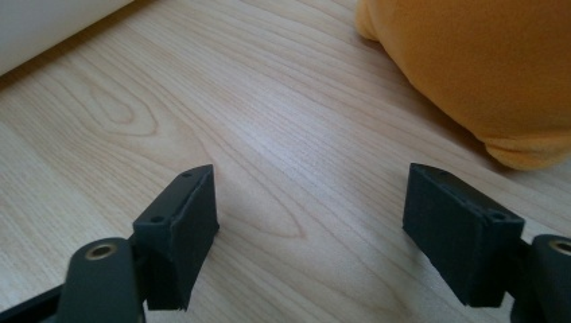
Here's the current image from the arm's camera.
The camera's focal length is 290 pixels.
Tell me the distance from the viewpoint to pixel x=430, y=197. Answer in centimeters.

7.7 cm.

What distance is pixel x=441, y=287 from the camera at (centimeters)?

9.6 cm.

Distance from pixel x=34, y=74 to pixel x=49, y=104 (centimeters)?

2.5 cm.

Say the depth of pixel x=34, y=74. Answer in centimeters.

14.7 cm.

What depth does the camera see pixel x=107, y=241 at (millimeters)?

61 mm.

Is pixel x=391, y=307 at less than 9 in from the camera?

Yep.

